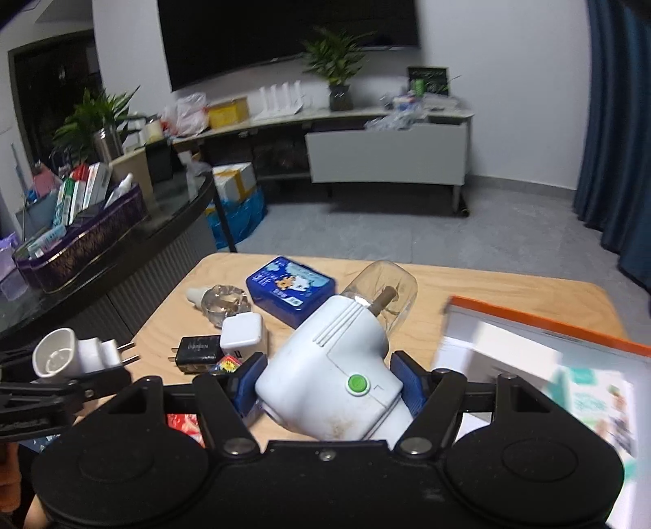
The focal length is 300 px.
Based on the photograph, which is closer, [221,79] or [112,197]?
[112,197]

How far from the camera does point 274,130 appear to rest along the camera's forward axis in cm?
121.8

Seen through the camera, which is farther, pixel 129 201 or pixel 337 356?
pixel 129 201

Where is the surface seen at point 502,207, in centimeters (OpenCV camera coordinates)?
(85.8, -38.1, 128.0)

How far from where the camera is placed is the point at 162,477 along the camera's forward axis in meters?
0.041

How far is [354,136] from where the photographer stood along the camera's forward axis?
3.411 ft

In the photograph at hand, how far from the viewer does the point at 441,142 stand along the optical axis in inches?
38.35

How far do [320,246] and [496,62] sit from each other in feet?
4.154

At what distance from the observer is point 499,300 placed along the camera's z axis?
0.299 m

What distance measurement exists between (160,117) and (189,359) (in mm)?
1678

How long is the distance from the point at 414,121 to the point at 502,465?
3.918 ft

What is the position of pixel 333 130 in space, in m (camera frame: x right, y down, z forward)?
(0.020, -0.627, 1.117)

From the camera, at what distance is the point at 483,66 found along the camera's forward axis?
1029 millimetres

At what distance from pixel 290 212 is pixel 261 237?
238 mm

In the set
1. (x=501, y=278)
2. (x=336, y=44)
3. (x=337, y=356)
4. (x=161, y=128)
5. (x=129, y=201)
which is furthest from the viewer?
(x=161, y=128)

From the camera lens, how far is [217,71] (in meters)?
1.286

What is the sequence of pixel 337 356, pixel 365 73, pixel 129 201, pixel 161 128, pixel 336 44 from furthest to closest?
pixel 161 128 > pixel 365 73 > pixel 336 44 > pixel 129 201 > pixel 337 356

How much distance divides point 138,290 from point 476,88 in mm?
1593

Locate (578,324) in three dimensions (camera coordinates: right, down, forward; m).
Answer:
(0.282, 0.045, 0.251)

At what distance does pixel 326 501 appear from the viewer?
0.041 meters

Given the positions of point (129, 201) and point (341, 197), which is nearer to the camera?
point (129, 201)

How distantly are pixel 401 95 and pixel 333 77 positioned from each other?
0.364m

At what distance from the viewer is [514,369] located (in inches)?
5.90
